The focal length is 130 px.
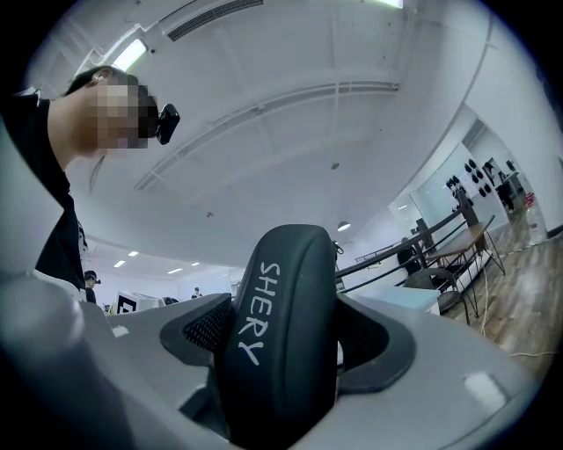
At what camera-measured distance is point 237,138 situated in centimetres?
215.9

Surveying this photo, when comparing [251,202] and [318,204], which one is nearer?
[251,202]

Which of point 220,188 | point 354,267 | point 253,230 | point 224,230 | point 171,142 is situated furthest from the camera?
point 253,230

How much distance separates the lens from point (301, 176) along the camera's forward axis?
363.0 cm

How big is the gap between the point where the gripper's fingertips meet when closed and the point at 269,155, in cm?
315.6

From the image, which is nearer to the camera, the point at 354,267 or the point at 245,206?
the point at 354,267

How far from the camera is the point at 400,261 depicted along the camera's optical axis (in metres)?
2.377

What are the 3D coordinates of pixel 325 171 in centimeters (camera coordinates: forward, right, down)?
(368.5, 132.8, -169.3)

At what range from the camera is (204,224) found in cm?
394.2

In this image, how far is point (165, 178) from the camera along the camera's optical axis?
2.176 meters

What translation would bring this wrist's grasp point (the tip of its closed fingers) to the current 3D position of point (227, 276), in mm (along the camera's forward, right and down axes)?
(6481, -2808, 2493)

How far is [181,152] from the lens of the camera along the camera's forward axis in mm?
1835

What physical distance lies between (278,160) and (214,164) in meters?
1.453

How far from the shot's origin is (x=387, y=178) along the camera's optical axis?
10.093 ft

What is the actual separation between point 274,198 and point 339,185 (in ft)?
7.734

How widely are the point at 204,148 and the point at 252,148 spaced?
36.95 inches

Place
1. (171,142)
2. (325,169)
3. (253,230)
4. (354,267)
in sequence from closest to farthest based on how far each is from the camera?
(354,267) → (171,142) → (325,169) → (253,230)

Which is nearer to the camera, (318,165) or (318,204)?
(318,165)

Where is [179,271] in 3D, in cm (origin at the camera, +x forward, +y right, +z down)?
(633.9, -577.9, 243.1)

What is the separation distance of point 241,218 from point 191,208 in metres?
1.712

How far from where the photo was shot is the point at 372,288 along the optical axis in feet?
3.606

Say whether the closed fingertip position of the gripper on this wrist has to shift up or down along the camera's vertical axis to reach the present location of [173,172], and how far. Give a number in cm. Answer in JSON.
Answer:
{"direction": "up", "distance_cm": 119.1}

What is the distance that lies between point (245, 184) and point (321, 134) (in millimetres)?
2196

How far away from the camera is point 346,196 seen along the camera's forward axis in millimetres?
5190

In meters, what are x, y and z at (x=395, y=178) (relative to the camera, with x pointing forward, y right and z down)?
(2.805, 3.090, -1.339)

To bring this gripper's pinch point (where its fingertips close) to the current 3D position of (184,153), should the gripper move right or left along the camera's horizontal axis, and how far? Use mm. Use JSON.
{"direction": "left", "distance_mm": 1693}

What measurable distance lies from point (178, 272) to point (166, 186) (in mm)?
6428
